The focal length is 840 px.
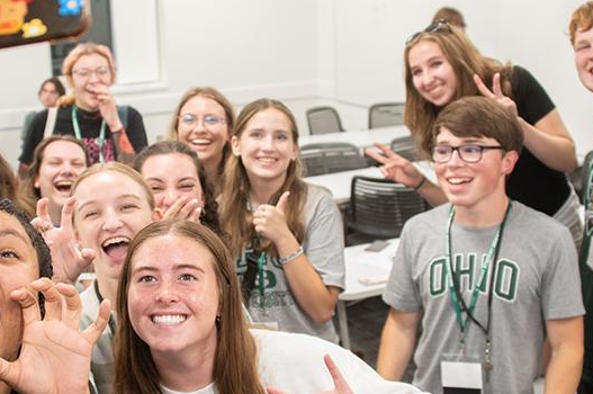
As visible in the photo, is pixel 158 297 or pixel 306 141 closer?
pixel 158 297

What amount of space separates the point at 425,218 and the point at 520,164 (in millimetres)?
748

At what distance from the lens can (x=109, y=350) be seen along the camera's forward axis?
74.0 inches

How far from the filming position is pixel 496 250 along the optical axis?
2.28 meters

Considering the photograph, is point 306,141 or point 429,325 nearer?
point 429,325

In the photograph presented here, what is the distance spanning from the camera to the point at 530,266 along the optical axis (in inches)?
88.1

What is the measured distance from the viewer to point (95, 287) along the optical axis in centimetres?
219

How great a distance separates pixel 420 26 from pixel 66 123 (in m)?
4.59

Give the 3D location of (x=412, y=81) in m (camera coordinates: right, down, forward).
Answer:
(0.42, -0.42, 3.11)

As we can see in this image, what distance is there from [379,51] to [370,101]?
1.76 feet

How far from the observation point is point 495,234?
7.56 feet

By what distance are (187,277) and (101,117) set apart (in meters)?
2.61

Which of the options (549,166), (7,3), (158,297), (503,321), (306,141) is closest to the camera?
(7,3)

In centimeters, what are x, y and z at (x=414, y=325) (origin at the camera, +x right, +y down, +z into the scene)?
(34, 37, 245)

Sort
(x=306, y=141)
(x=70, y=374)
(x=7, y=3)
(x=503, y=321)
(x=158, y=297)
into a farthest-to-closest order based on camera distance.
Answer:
(x=306, y=141) > (x=503, y=321) > (x=158, y=297) > (x=70, y=374) > (x=7, y=3)

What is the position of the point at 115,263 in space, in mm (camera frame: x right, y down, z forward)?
(-462, 171, 2120)

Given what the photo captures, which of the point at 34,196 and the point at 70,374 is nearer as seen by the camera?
the point at 70,374

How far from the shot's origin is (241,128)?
111 inches

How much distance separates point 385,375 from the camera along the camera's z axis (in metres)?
2.38

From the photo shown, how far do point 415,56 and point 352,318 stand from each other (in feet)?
8.63

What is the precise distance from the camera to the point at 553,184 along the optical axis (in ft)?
10.1

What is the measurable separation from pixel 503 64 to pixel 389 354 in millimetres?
1351

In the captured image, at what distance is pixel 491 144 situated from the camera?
7.50 ft
